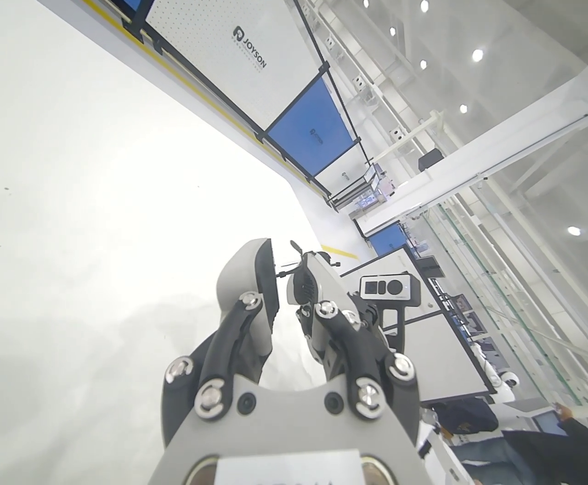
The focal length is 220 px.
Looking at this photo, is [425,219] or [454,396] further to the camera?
[425,219]

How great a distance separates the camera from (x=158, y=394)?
17.6 cm

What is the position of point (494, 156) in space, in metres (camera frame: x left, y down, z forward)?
(-2.220, -1.051, 2.152)

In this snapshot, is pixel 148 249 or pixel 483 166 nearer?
pixel 148 249

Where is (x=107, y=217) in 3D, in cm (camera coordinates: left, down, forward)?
(18.1, -3.8, 21.1)

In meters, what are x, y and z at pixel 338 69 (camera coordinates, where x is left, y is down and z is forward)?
(-1.016, -3.588, 4.000)

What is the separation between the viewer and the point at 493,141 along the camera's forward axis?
2.144m

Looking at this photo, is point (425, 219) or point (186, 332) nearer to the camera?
point (186, 332)

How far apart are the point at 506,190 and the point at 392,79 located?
2884 millimetres

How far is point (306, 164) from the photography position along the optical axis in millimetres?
3004

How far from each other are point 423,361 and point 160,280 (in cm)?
111.1

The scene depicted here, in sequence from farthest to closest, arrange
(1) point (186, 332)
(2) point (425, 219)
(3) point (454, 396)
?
(2) point (425, 219) → (3) point (454, 396) → (1) point (186, 332)

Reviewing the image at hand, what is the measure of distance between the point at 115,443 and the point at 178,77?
2.297m

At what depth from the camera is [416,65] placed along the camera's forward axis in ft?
11.211

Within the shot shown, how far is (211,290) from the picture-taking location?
0.903 ft

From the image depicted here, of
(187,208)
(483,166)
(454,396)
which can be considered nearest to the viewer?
(187,208)

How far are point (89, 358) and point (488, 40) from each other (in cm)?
401.1

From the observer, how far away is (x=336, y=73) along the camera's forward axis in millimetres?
3999

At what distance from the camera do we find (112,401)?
151mm

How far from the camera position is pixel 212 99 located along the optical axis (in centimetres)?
187.9

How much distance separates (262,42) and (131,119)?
6.382 ft

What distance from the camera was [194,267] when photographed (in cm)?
27.0

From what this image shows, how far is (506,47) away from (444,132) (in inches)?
61.44
